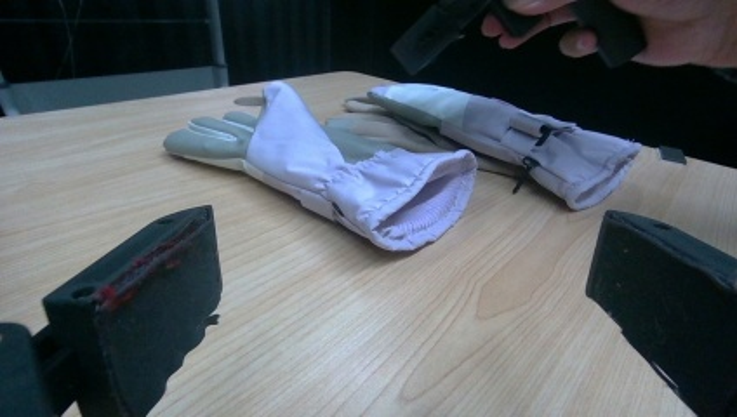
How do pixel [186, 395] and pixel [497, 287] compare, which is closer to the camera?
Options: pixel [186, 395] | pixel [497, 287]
pixel [186, 395]
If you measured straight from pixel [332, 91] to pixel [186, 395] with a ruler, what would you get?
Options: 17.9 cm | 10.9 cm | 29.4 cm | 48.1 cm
48.1 cm
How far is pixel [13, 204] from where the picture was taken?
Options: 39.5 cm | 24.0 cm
24.0 cm
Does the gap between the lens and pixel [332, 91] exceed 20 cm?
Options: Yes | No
Yes
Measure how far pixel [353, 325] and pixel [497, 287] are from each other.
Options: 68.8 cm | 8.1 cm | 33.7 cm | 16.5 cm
8.1 cm
